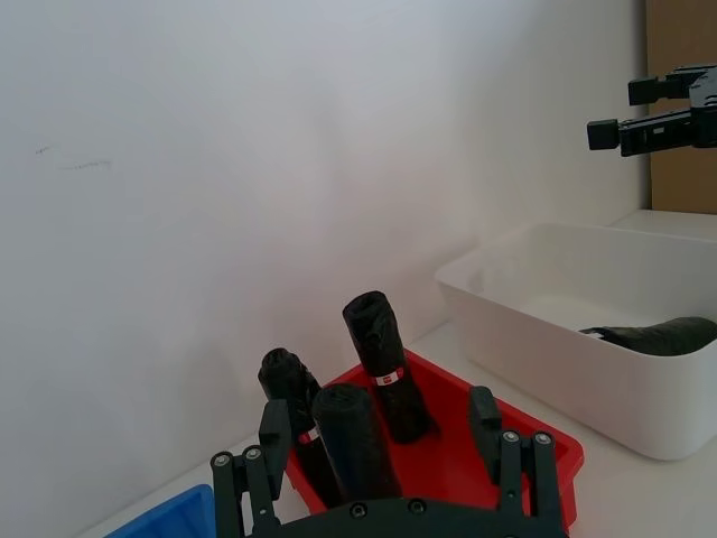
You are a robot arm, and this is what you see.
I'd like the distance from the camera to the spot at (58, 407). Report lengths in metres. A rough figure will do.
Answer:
~0.44 metres
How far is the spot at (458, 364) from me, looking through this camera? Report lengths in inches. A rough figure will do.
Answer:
~22 inches
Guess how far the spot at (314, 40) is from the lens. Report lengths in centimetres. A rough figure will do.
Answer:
~49 centimetres
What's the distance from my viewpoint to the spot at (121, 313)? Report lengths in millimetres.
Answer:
~448 millimetres
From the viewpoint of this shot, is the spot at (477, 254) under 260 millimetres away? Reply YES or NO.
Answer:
NO
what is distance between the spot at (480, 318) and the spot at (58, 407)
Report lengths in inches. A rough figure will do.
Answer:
~17 inches
